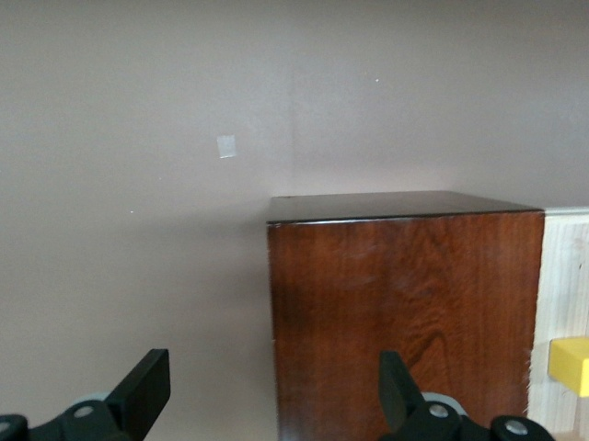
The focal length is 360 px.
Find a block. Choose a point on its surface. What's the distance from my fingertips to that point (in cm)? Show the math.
Where the fingertips would meet: pixel (274, 359), depth ≈ 16.4 cm
Block: pixel (571, 364), depth ≈ 43.2 cm
Forward = object depth − fingertip depth = 43.2 − 16.4 = 26.8 cm
Right of the fingertips ≈ 34.5 cm
Down from the fingertips ≈ 10.9 cm
Total distance = √(forward² + right² + down²) = √(26.8² + 34.5² + 10.9²) = 45.0 cm
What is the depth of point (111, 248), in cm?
51.7
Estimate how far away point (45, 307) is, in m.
0.527
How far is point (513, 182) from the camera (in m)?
0.531
